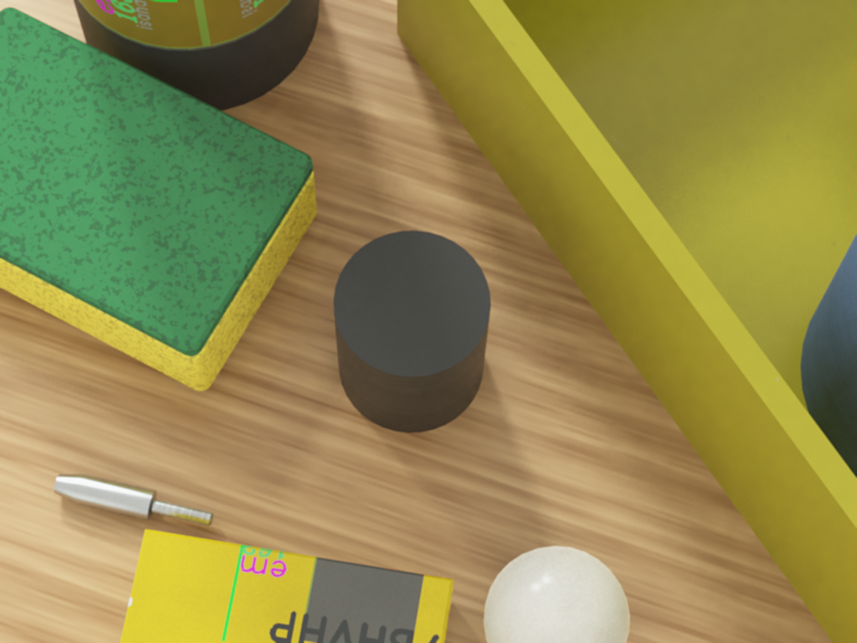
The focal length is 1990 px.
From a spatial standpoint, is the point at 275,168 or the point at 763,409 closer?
the point at 763,409

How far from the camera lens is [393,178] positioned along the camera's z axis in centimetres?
61.3

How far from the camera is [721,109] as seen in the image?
0.62m

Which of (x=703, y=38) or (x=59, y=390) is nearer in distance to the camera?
(x=59, y=390)

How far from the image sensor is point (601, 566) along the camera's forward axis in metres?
0.54

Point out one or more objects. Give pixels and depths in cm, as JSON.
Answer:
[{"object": "sponge", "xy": [138, 203], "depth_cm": 56.9}, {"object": "ball", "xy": [556, 600], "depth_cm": 52.5}]

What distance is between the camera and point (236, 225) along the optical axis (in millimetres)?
566

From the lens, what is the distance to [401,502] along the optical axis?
1.888 ft

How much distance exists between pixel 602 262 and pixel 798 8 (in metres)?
0.13

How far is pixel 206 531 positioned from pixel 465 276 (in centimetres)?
10.7

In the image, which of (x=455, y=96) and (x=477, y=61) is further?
(x=455, y=96)

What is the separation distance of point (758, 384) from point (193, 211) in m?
0.17

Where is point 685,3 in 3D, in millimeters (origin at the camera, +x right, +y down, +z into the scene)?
(82, -101, 633)

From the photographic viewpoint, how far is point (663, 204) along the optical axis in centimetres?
60.8

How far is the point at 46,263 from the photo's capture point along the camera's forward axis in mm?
561

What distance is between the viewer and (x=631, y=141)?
24.22 inches

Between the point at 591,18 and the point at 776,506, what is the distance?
0.18m

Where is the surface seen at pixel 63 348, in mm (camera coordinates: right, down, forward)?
(-109, 8, 591)
